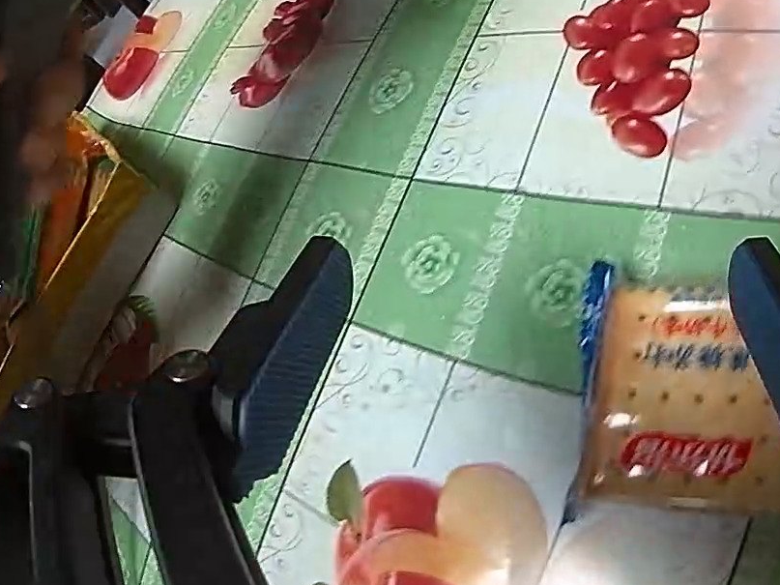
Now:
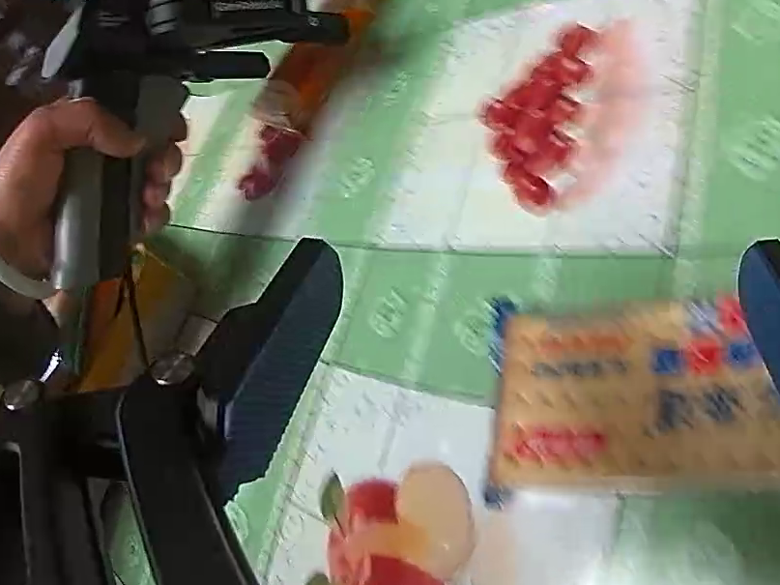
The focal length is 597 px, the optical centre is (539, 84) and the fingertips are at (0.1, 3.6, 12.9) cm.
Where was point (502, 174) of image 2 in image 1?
[591, 104]
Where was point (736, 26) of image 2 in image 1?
out of view
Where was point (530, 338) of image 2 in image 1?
[641, 315]
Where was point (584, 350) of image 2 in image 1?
[715, 334]
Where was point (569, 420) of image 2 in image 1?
[697, 422]
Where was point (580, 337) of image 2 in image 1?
[711, 318]
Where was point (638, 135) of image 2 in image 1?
[769, 78]
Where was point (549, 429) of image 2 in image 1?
[668, 432]
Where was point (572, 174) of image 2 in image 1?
[686, 113]
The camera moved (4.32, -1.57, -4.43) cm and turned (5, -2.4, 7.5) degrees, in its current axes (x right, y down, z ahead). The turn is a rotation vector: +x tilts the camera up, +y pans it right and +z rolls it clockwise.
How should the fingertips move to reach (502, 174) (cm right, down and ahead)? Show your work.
In image 1: (591, 104)
Lens distortion: small
Without the rotation = (591, 104) rotated by (-5, 2.4, -7.5) degrees = (622, 148)
Parallax in x = 622 - 502 = 120 px
Pixels from centre = 622 - 539 = 83 px
Depth = (focal length * move right - pixels from centre * move ahead) / parallax = (597 * 4.32 - 83 * (-4.43)) / 120 = (2579.04 - (-367.69)) / 120 = 2946.73 / 120 = 24.6 cm
Right of the camera = (x - centre x) * depth / focal length = (502 - 539) * 24.6 / 597 = -1.5 cm
Down from the camera = (y - centre y) * depth / focal length = (174 - 84) * 24.6 / 597 = 3.7 cm
Offset = (right, down, depth) - fingertips = (-1.5, 3.7, 24.6) - (0.1, 3.6, 12.9) = (-1.6, 0.1, 11.7) cm
Between the fingers? no
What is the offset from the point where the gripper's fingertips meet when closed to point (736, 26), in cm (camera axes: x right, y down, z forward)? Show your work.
In image 1: out of view, so can't triangulate
Estimated depth ~ 22.8 cm
Right of the camera ~ 7.8 cm
Down from the camera ~ -2.3 cm
Offset = (right, down, depth) - fingertips = (7.8, -2.3, 22.8) - (0.1, 3.6, 12.9) = (7.7, -5.9, 9.9) cm
Between the fingers? no
